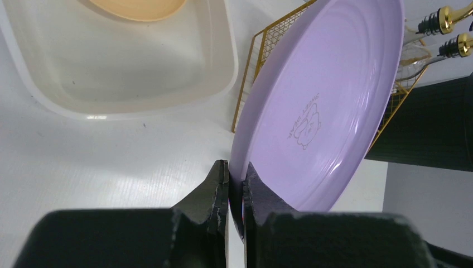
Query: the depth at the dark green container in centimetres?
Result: 52.6
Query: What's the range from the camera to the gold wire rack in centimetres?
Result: 49.4
